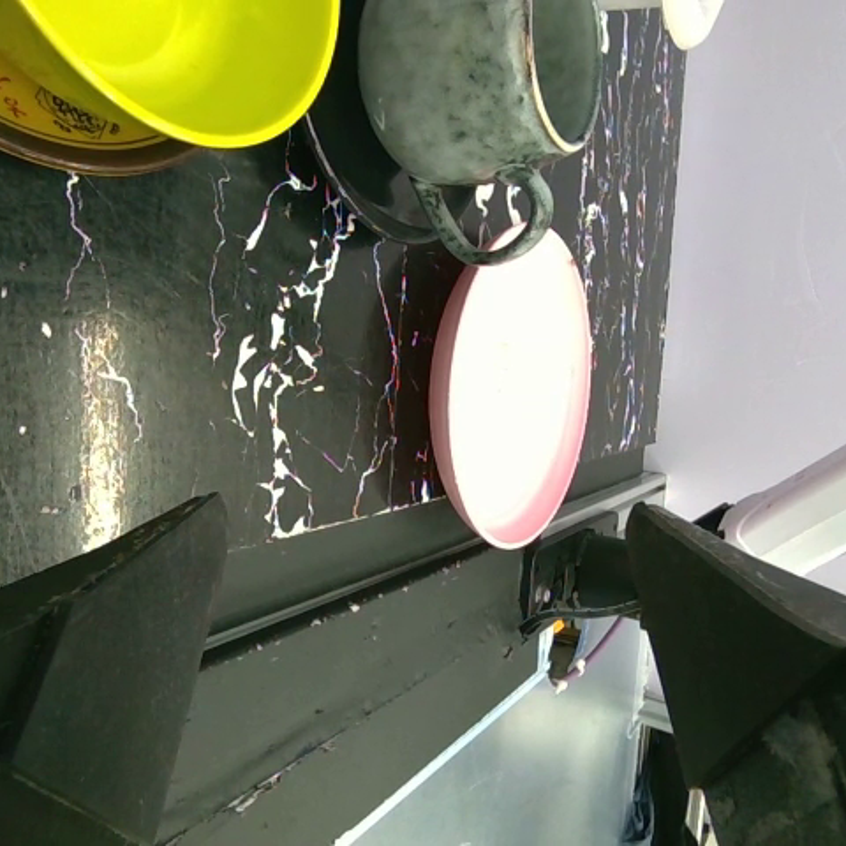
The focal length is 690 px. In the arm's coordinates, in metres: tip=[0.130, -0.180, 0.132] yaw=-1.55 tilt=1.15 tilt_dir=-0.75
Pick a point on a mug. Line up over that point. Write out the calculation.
Mug: pixel (482, 89)
Where the gripper would land: (92, 454)
Offset right in the picture ≈ 0.113 m
Offset up in the picture ≈ 0.128 m
Picture right, in the arm's axes = (cos(yaw), sin(yaw)) = (cos(-1.55), sin(-1.55)) = (0.021, -1.000)
Picture up, in the arm's axes = (-sin(yaw), cos(yaw)) = (1.000, 0.021)
Move = offset right × picture right + offset up × picture up = 0.113 × (0.021, -1.000) + 0.128 × (1.000, 0.021) = (0.130, -0.110) m
New position = tip + move = (0.130, -0.180) + (0.130, -0.110) = (0.260, -0.290) m
Length of the move = √(0.130² + (-0.110)²) = 0.170 m
Lined up before moving (within 0.02 m)? 0.170 ≥ 0.02, so no
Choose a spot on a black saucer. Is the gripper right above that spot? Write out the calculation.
Black saucer: pixel (376, 189)
Where the gripper would land: (92, 454)
Offset right in the picture ≈ 0.137 m
Offset up in the picture ≈ 0.102 m
Picture right, in the arm's axes = (cos(yaw), sin(yaw)) = (cos(-1.55), sin(-1.55)) = (0.021, -1.000)
Picture up, in the arm's axes = (-sin(yaw), cos(yaw)) = (1.000, 0.021)
Move = offset right × picture right + offset up × picture up = 0.137 × (0.021, -1.000) + 0.102 × (1.000, 0.021) = (0.105, -0.135) m
New position = tip + move = (0.130, -0.180) + (0.105, -0.135) = (0.235, -0.315) m
Length of the move = √(0.105² + (-0.135)²) = 0.171 m
Lined up (within 0.02 m)? 0.171 ≥ 0.02, so no
